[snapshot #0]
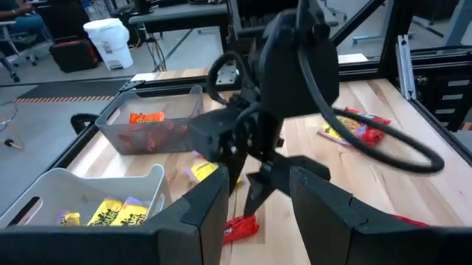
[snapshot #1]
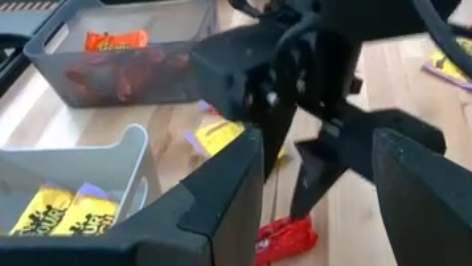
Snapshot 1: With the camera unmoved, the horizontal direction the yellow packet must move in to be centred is right.
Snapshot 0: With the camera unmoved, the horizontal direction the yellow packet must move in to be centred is right.
